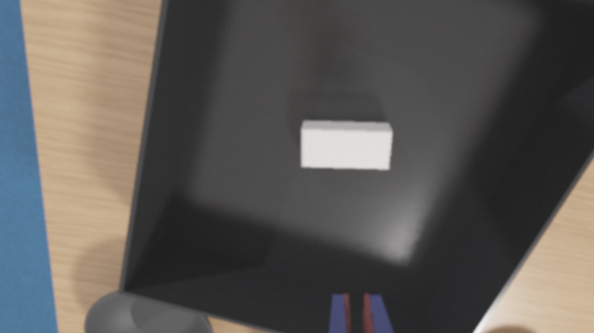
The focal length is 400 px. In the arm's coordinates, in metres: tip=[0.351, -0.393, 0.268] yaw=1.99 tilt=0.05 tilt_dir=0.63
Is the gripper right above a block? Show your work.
Block: pixel (345, 144)
Spot straight below the gripper: (341, 145)
Error right in the image ≈ 0.003 m
Error up in the image ≈ 0.001 m
Image right, in the arm's axes = (cos(yaw), sin(yaw)) = (cos(1.99), sin(1.99)) = (-0.407, 0.913)
Image up, in the arm's axes = (-sin(yaw), cos(yaw)) = (-0.913, -0.407)
Move = error right × image right + error up × image up = 0.003 × (-0.407, 0.913) + 0.001 × (-0.913, -0.407) = (-0.002, 0.002) m
Target = tip + move = (0.351, -0.393) + (-0.002, 0.002) = (0.349, -0.391) m
Distance to move = √((-0.002)² + 0.002²) = 0.003 m
Lined up (within 0.02 m)? 0.003 < 0.02, so yes
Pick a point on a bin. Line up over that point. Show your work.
Bin: pixel (406, 55)
Spot straight below the gripper: (341, 145)
Error right in the image ≈ 0.051 m
Error up in the image ≈ 0.068 m
Image right, in the arm's axes = (cos(yaw), sin(yaw)) = (cos(1.99), sin(1.99)) = (-0.407, 0.913)
Image up, in the arm's axes = (-sin(yaw), cos(yaw)) = (-0.913, -0.407)
Move = error right × image right + error up × image up = 0.051 × (-0.407, 0.913) + 0.068 × (-0.913, -0.407) = (-0.083, 0.019) m
Target = tip + move = (0.351, -0.393) + (-0.083, 0.019) = (0.268, -0.374) m
Distance to move = √((-0.083)² + 0.019²) = 0.085 m
Lined up to begin with (within 0.02 m)? 0.085 ≥ 0.02, so no
